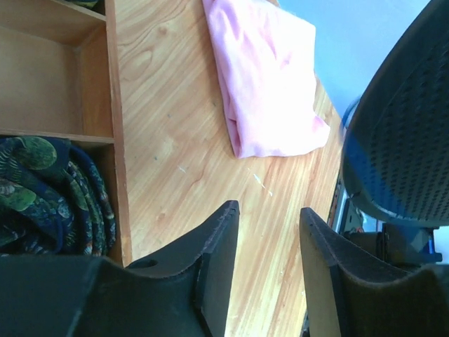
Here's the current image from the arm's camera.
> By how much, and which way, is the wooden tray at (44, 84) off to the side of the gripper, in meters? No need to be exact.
Best guess: 0.16 m left.
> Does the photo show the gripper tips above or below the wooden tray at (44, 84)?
In the photo, the gripper tips are below the wooden tray at (44, 84).
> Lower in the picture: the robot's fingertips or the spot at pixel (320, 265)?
The spot at pixel (320, 265) is lower in the picture.
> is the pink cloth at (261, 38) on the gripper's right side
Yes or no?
no
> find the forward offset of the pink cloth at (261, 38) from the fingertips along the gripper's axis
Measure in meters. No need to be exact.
0.30 m more.
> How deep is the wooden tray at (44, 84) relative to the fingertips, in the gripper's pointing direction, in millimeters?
Roughly 93 mm.
